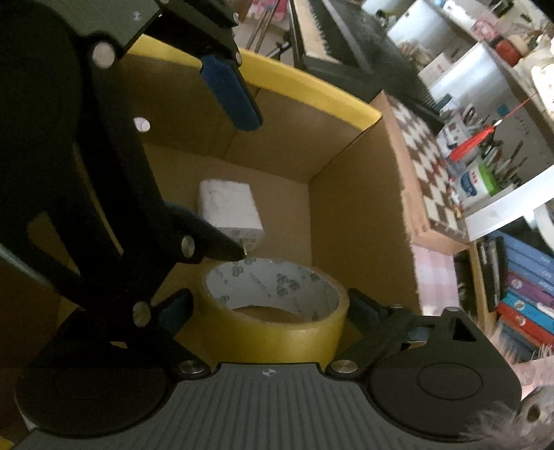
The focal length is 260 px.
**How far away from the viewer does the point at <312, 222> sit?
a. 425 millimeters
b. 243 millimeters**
b

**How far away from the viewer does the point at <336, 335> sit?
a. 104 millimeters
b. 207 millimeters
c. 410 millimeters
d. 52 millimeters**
a

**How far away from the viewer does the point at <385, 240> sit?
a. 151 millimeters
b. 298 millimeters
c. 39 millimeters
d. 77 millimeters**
a

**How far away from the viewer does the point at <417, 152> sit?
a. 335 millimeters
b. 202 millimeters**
a

